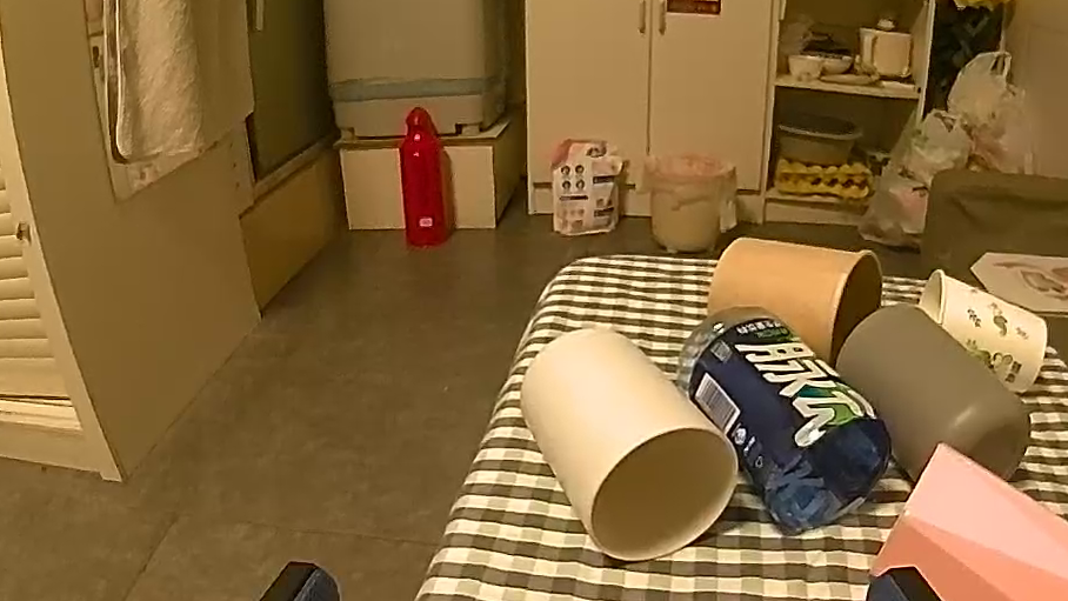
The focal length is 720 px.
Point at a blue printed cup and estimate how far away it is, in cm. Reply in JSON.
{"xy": [792, 413], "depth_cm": 30.7}
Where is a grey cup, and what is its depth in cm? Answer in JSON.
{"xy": [939, 387], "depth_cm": 32.9}
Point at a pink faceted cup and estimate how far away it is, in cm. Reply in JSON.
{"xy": [999, 566], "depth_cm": 24.6}
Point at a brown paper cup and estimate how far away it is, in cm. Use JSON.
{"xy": [792, 288], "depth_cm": 40.8}
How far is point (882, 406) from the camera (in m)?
0.356
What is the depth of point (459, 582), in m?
0.300
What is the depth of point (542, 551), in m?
0.319
